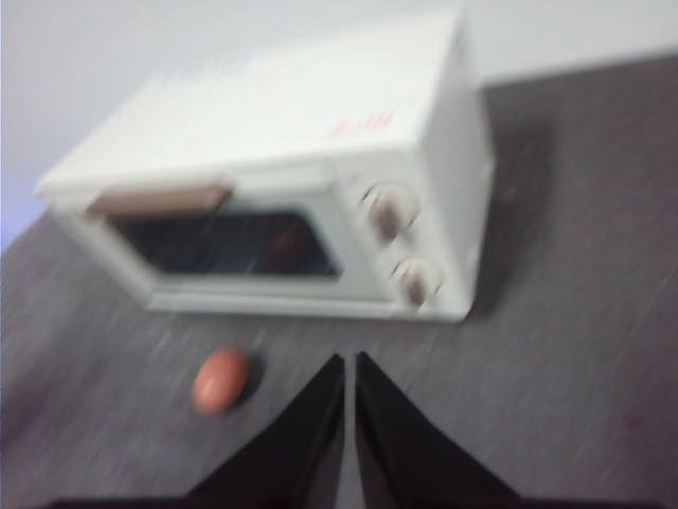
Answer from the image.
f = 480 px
> What is the length of the egg at pixel (220, 380) at its widest or tallest, whichever is longer? (Unit: cm)
Somewhere around 6.4 cm.
> The egg at pixel (220, 380): how wide? (Unit: cm)
I'd say 4.4 cm.
> Estimate the distance from the camera to the egg at pixel (220, 380). (Unit: cm)
Estimated at 41.8 cm.
